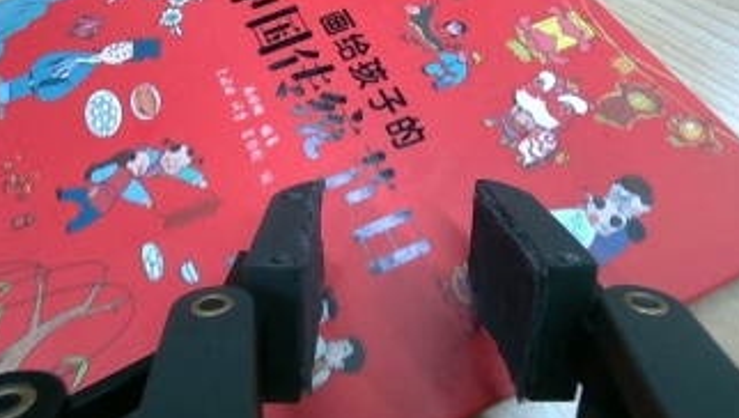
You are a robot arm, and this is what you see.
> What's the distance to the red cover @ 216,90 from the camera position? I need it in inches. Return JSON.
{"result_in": 5.5}
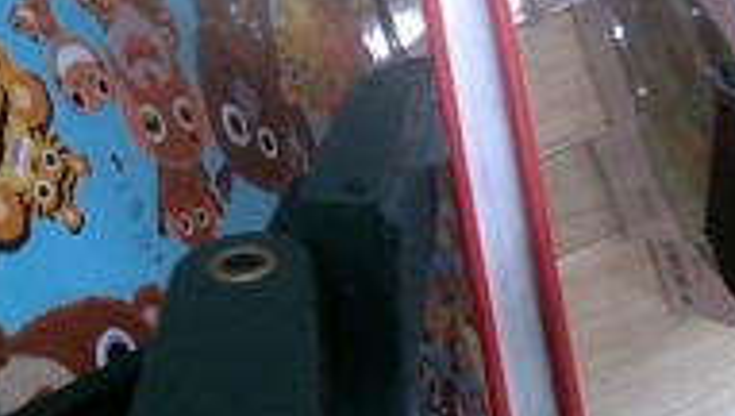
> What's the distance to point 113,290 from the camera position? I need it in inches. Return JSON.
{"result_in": 6.3}
